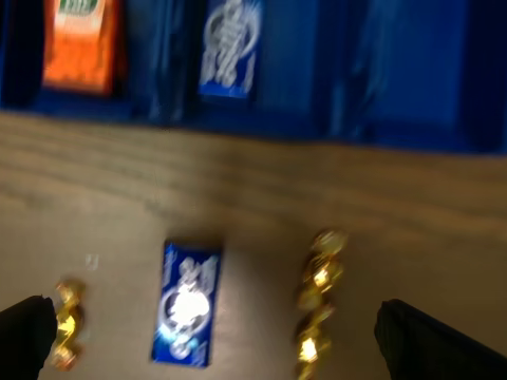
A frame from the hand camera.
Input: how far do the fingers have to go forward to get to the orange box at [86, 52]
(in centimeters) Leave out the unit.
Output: 12.2
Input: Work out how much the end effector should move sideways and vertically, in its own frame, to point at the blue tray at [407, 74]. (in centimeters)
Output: right: 12.1, up: 3.5
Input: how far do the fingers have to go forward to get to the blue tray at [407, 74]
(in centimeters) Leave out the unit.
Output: 16.7
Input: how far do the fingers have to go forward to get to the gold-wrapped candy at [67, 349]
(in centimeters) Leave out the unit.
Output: 7.7
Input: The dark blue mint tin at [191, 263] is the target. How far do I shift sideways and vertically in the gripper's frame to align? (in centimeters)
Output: left: 1.8, down: 6.2
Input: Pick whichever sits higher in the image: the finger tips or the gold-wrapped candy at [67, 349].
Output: the finger tips
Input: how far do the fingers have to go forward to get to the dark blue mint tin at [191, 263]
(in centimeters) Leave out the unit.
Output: 9.0
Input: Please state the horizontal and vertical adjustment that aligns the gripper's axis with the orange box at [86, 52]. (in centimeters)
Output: left: 7.3, up: 5.3
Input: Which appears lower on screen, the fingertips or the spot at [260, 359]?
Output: the spot at [260, 359]
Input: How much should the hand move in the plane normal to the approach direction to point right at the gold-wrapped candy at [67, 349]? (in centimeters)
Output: left: 10.3, down: 12.6
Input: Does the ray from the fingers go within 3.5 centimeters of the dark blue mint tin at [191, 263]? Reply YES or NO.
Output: NO
